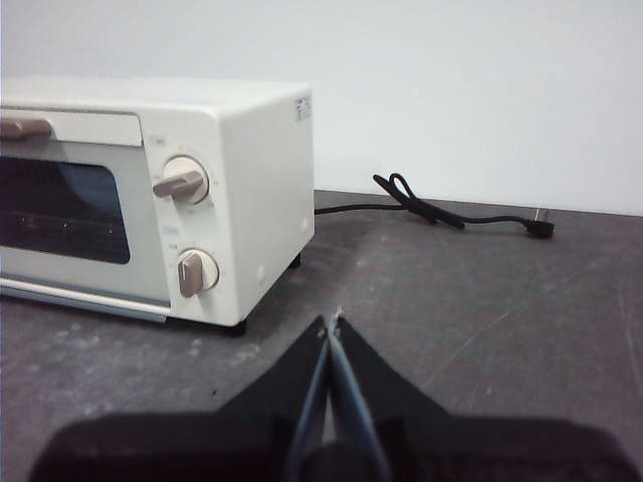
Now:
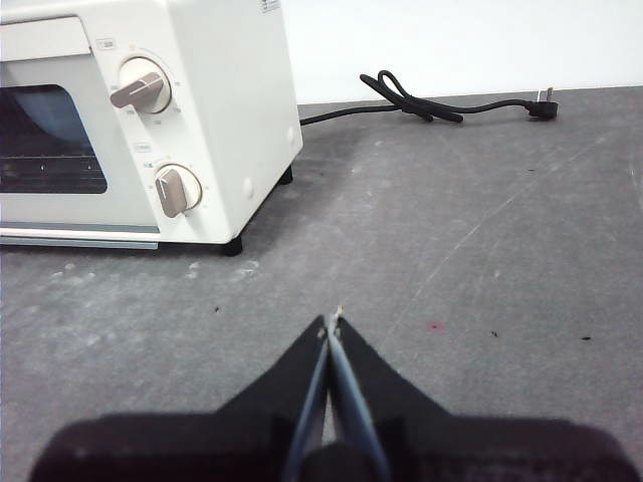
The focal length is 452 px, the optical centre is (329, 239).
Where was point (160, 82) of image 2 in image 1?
[200, 181]
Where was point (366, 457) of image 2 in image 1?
on the gripper
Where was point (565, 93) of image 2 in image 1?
[560, 213]
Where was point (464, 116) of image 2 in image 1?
[466, 224]
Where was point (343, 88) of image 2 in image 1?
[354, 176]
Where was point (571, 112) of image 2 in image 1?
[565, 233]
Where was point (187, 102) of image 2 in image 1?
[220, 199]
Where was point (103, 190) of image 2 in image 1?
[125, 262]
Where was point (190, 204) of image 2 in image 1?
[205, 286]
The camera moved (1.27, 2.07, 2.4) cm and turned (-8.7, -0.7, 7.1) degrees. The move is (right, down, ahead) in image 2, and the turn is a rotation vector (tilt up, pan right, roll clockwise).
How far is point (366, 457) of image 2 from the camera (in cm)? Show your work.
Match in image 1: it moves with the camera, so can't triangulate
Depth by eye ≈ 8.0 cm
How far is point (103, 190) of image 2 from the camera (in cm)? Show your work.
Match in image 1: (125, 262)
Lens distortion: small
With the camera's turn undone = (125, 262) rotated by (8.7, 0.7, -7.1) degrees = (132, 218)
Disparity in x = 132 - 103 = 29 px
Pixels from centre = 132 - 329 = -197 px
Depth = (focal length * move right - pixels from centre * move ahead) / disparity = (452 * 1.27 - (-197) * 2.4) / 29 = (574.04 - (-472.8)) / 29 = 1046.84 / 29 = 36.1 cm
